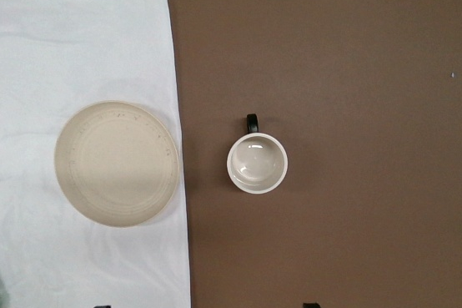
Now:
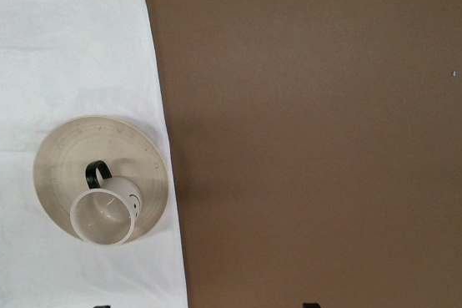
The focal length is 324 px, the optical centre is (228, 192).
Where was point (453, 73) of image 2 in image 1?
[451, 75]
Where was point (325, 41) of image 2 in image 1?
[330, 41]
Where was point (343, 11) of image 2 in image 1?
[347, 14]
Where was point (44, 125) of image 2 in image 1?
[69, 111]
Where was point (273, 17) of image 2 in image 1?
[282, 18]
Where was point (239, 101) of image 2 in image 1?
[249, 94]
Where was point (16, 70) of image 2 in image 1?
[49, 60]
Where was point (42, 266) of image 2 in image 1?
[53, 247]
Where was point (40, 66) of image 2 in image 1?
[70, 57]
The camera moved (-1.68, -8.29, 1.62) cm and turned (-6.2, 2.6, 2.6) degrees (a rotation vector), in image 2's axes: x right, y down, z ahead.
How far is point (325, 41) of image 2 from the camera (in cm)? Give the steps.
Same point in image 1: (330, 41)
Lens distortion: small
Corrected for the turn = (330, 41) rotated by (6.2, -2.6, -2.6) degrees = (312, -6)
Shift in y = -6 - 41 = -47 px
Pixels from centre = -6 - 192 = -198 px
Depth = (focal length · move down - pixels from centre · move ahead) / shift = (324 · (-8.29) - (-198) · 1.62) / (-47) = (-2685.96 - (-320.76)) / (-47) = -2365.2 / (-47) = 50.3 cm
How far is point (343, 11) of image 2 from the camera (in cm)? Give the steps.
Same point in image 1: (347, 14)
Lens distortion: small
Corrected for the turn = (347, 14) rotated by (6.2, -2.6, -2.6) degrees = (329, -37)
Shift in y = -37 - 11 = -48 px
Pixels from centre = -37 - 192 = -229 px
Depth = (focal length · move down - pixels from centre · move ahead) / shift = (324 · (-8.29) - (-229) · 1.62) / (-48) = (-2685.96 - (-370.98)) / (-48) = -2314.98 / (-48) = 48.2 cm
